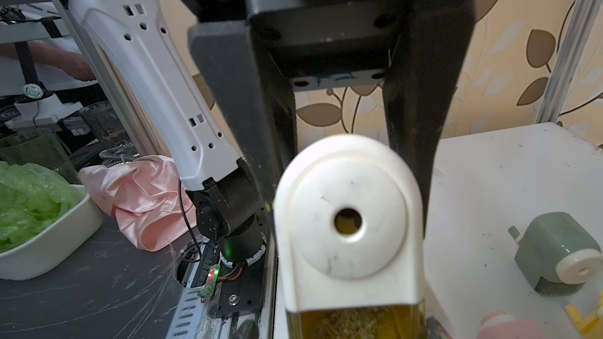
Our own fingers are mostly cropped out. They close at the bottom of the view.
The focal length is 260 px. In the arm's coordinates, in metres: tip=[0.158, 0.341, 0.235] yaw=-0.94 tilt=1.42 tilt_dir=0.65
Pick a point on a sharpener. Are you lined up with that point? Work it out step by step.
Sharpener: at (348, 279)
Where the gripper would land, going straight down: (342, 338)
Error right in the image ≈ 0.004 m
Error up in the image ≈ 0.004 m
Image right, in the arm's axes = (cos(yaw), sin(yaw)) = (cos(-0.94), sin(-0.94)) = (0.590, -0.808)
Image up, in the arm's axes = (-sin(yaw), cos(yaw)) = (0.808, 0.590)
Move = error right × image right + error up × image up = 0.004 × (0.590, -0.808) + 0.004 × (0.808, 0.590) = (0.006, -0.001) m
New position = tip + move = (0.158, 0.341) + (0.006, -0.001) = (0.164, 0.340) m
Length of the move = √(0.006² + (-0.001)²) = 0.006 m
Lined up (within 0.02 m)? 0.006 < 0.02, so yes
